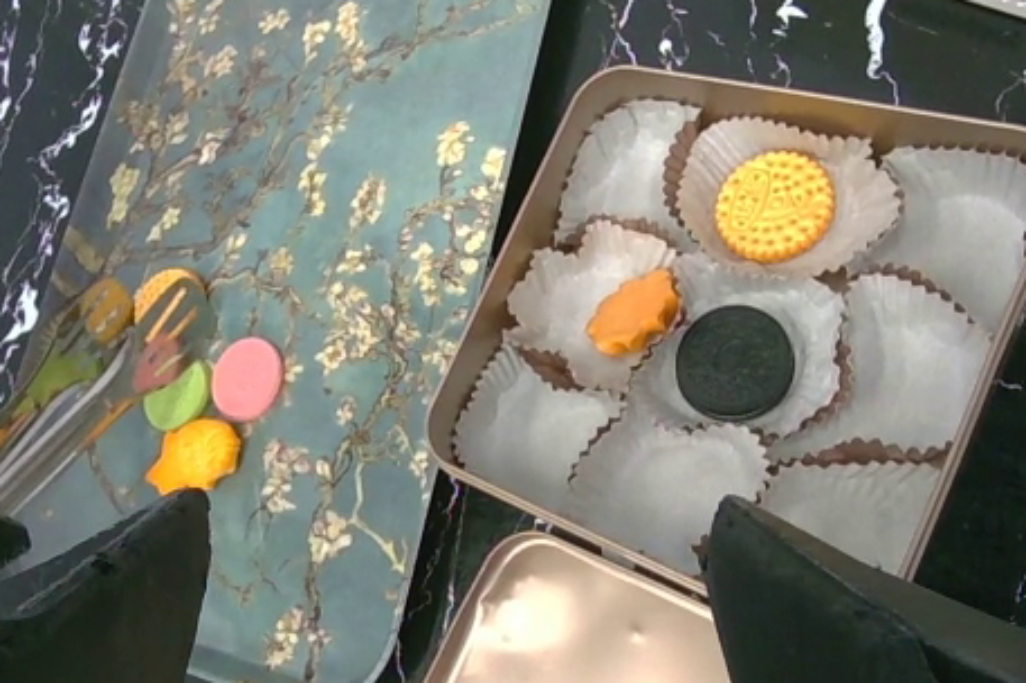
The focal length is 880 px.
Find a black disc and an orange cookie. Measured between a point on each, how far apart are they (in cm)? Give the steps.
Black disc: pixel (735, 362), depth ≈ 34.9 cm
Orange cookie: pixel (634, 315), depth ≈ 36.0 cm
Offset across the image ≈ 4.3 cm
Depth offset = 36.0 - 34.9 = 1.1 cm
Straight-line distance = √(offset across the image² + depth offset²) = √(4.3² + 1.1²) = 4.4 cm
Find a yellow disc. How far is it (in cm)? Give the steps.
Position in the image: (775, 205)
Edge pixels: (715, 207), (834, 207)
Size in the image = 834 - 715 = 119 px
Physical size ≈ 4.6 cm
Distance = focal length × physical size / size in the image = 880 × 4.6 / 119 = 34.0 cm
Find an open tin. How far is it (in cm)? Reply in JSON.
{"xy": [1022, 192], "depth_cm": 30.1}
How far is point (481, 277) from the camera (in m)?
0.425
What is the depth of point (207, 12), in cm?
57.9
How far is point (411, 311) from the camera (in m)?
0.437
